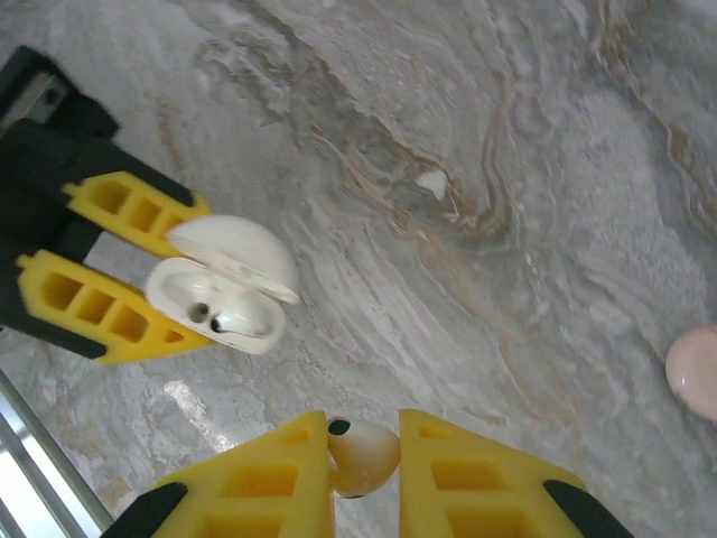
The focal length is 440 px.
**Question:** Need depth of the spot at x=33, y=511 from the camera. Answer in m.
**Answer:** 0.275 m.

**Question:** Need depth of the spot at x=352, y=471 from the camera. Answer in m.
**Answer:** 0.086 m.

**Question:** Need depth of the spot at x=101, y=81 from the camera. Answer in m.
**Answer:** 0.360 m.

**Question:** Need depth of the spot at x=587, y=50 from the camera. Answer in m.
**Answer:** 0.298 m.

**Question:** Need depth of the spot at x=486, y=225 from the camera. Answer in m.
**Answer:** 0.277 m.

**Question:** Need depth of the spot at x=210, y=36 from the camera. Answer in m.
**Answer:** 0.354 m.

